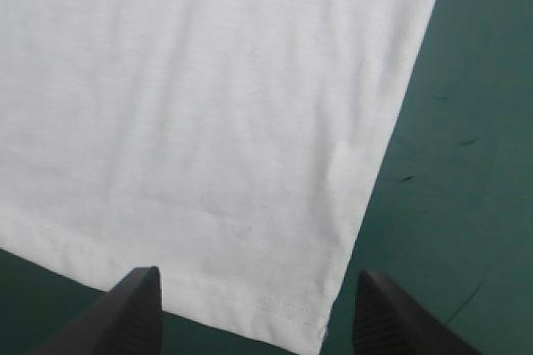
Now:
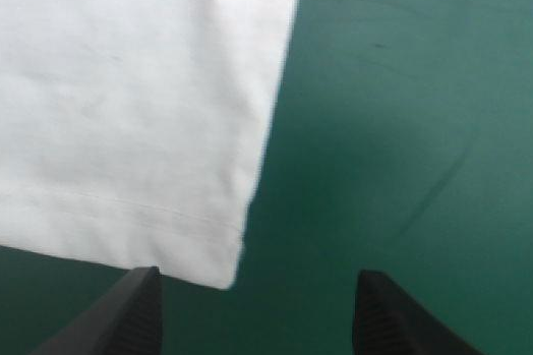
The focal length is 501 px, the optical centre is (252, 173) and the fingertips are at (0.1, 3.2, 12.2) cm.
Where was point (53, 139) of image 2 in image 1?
[217, 250]
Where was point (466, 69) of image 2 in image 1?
[481, 229]
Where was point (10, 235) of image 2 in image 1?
[181, 308]
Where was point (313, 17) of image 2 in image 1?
[384, 192]
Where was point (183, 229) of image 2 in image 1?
[289, 314]
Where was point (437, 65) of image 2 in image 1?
[462, 225]
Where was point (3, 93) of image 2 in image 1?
[193, 220]
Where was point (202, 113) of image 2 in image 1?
[310, 242]
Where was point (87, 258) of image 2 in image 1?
[226, 328]
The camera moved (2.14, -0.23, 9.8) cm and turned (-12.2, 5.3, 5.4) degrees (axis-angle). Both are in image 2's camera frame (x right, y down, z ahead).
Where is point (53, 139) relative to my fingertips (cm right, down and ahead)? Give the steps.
Same point in image 1: (217, 250)
Lens distortion: small
With the camera's turn undone = (217, 250) rotated by (12.2, -5.3, -5.4) degrees = (173, 148)
Parallax in x = 173 - 53 = 120 px
Pixels from centre = 173 - 252 = -79 px
Depth = (focal length * move right - pixels from centre * move ahead) / parallax = (501 * 2.14 - (-79) * 9.8) / 120 = (1072.14 - (-774.2)) / 120 = 1846.34 / 120 = 15.4 cm
Right of the camera = (x - centre x) * depth / focal length = (53 - 252) * 15.4 / 501 = -6.1 cm
Down from the camera = (y - centre y) * depth / focal length = (139 - 173) * 15.4 / 501 = -1.0 cm
From the fingertips = (right, down, depth) - fingertips = (-6.1, -1.0, 15.4) - (0.1, 3.2, 12.2) = (-6.2, -4.2, 3.2) cm
Would closing now pinch that exact spot? no
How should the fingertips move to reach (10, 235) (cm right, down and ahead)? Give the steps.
Same point in image 1: (181, 308)
Lens distortion: small
With the camera's turn undone = (181, 308) rotated by (12.2, -5.3, -5.4) degrees = (144, 208)
Parallax in x = 144 - 10 = 134 px
Pixels from centre = 144 - 252 = -108 px
Depth = (focal length * move right - pixels from centre * move ahead) / parallax = (501 * 2.14 - (-108) * 9.8) / 134 = (1072.14 - (-1058.4)) / 134 = 2130.54 / 134 = 15.9 cm
Right of the camera = (x - centre x) * depth / focal length = (10 - 252) * 15.9 / 501 = -7.7 cm
Down from the camera = (y - centre y) * depth / focal length = (235 - 173) * 15.9 / 501 = 2.0 cm
From the fingertips = (right, down, depth) - fingertips = (-7.7, 2.0, 15.9) - (0.1, 3.2, 12.2) = (-7.8, -1.2, 3.7) cm
Would closing now pinch that exact spot? no
